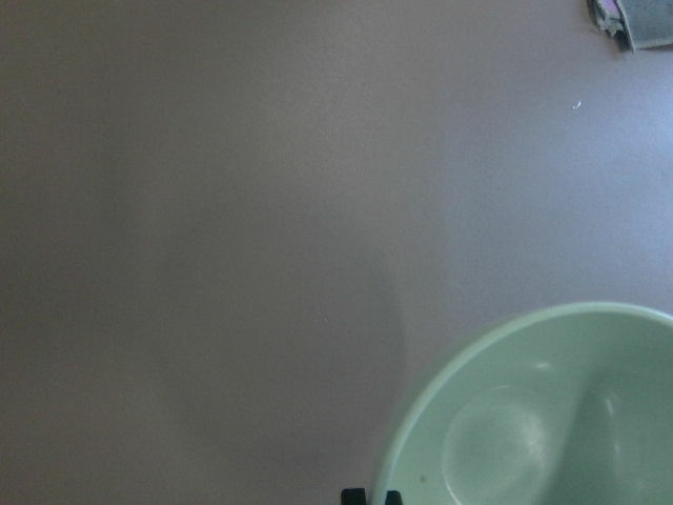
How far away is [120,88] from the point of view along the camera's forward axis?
246 millimetres

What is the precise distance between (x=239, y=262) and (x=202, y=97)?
3.58 inches

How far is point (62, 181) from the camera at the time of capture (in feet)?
0.75

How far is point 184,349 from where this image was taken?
237 mm

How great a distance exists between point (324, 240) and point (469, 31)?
188 mm

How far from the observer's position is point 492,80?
0.34 meters

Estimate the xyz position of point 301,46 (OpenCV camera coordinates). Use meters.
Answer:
(-0.021, -0.123, 0.288)

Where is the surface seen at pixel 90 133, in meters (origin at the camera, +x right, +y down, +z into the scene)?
(-0.120, -0.060, 0.238)

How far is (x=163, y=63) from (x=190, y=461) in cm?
20.0

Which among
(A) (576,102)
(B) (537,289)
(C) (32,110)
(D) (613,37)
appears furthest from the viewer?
(D) (613,37)

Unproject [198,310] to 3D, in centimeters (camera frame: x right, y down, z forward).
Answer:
(-6.9, 2.8, 24.3)

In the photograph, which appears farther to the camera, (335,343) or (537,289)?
(537,289)

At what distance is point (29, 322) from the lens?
8.49 inches

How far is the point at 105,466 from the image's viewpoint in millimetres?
217

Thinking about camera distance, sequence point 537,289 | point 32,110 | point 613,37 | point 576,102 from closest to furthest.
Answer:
point 32,110 → point 537,289 → point 576,102 → point 613,37

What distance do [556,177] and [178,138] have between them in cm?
25.4

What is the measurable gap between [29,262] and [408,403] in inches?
7.94

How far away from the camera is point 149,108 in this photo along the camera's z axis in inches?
9.84

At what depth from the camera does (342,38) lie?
0.981 ft

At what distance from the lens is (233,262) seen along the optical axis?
0.25m

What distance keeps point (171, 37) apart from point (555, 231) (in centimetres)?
26.9

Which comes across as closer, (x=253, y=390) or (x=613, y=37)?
(x=253, y=390)
